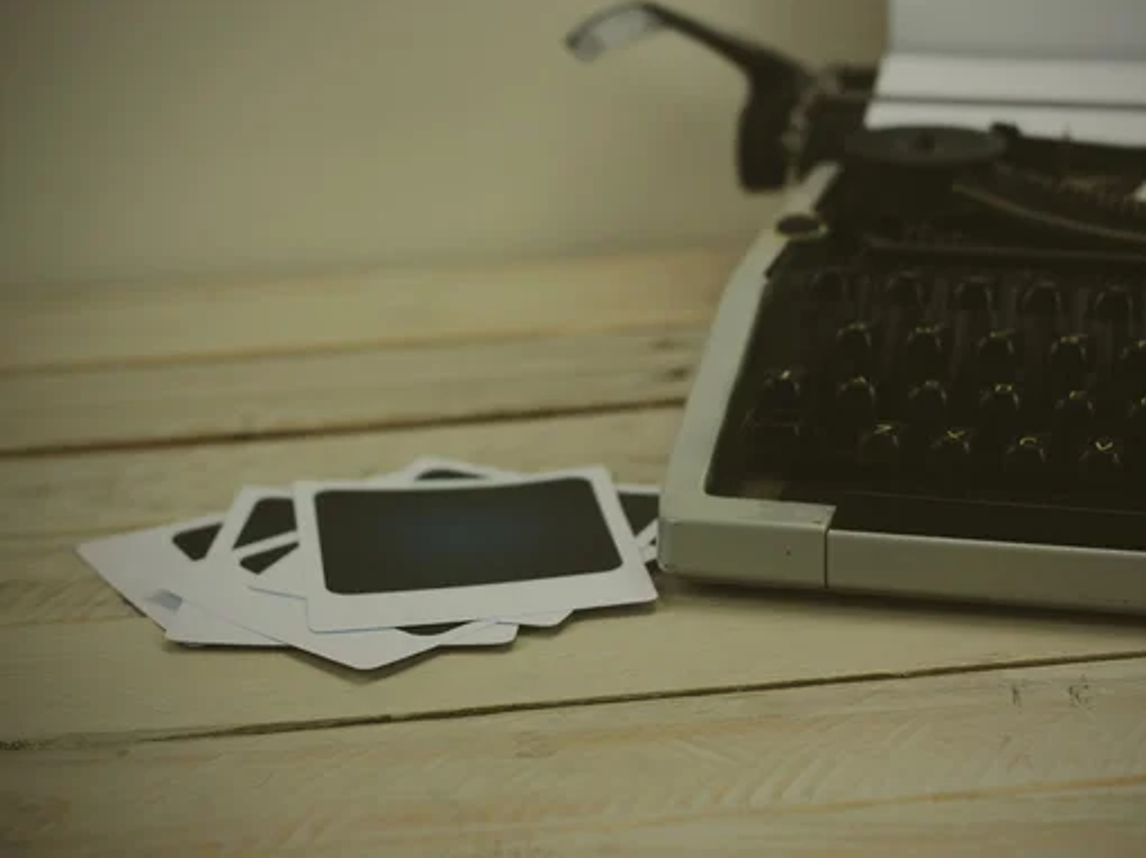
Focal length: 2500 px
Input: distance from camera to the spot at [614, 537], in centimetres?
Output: 65.5 cm
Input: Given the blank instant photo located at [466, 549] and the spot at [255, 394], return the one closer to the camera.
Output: the blank instant photo located at [466, 549]
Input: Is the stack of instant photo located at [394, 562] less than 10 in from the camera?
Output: no
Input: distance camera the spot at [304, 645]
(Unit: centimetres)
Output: 60.6 cm
